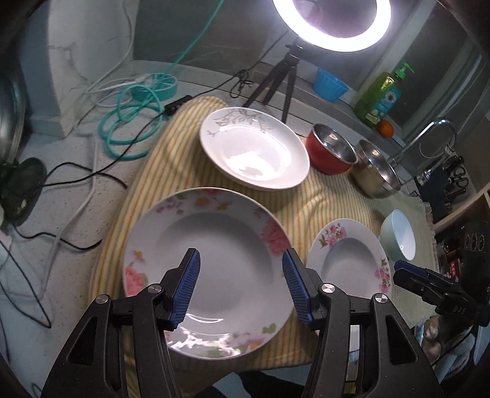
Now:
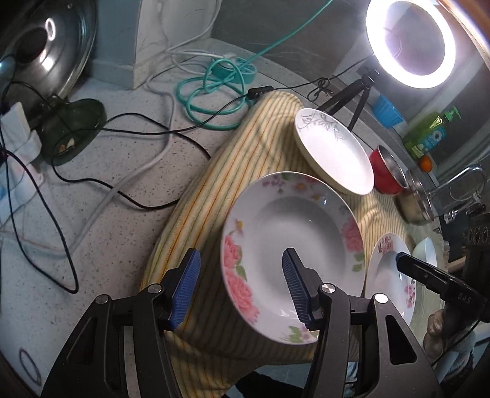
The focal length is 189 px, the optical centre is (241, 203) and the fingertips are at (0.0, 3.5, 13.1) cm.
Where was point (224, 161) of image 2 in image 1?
[132, 192]
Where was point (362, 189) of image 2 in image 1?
[294, 180]
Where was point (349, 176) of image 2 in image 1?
[277, 169]
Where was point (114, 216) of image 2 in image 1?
[63, 261]
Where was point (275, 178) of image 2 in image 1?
[169, 202]
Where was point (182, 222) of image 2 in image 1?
[103, 259]
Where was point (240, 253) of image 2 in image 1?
[145, 280]
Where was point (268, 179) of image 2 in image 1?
[162, 204]
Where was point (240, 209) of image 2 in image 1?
[137, 240]
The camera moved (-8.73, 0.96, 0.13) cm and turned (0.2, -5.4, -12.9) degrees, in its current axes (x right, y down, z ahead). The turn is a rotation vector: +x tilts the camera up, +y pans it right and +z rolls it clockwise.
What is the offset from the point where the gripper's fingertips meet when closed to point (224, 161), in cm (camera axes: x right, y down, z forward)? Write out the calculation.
Match in image 1: (132, 192)
Lens distortion: too large to triangulate
Depth ≈ 21.4 cm
Right of the camera = (x − centre x) × depth / focal length = (224 − 241) × 21.4 / 189 = -1.9 cm
Down from the camera = (y − centre y) × depth / focal length = (161 − 203) × 21.4 / 189 = -4.8 cm
Offset = (right, down, depth) − fingertips = (-1.9, -4.8, 21.4) − (0.0, 3.5, 13.1) = (-1.9, -8.3, 8.3) cm
Between the fingers? no
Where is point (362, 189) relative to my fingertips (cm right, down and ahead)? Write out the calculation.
Match in image 1: (294, 180)
Lens distortion: too large to triangulate
Depth ≈ 25.6 cm
Right of the camera ≈ 19.4 cm
Down from the camera ≈ -2.3 cm
Offset = (right, down, depth) − fingertips = (19.4, -2.3, 25.6) − (0.0, 3.5, 13.1) = (19.4, -5.8, 12.5) cm
Between the fingers? no
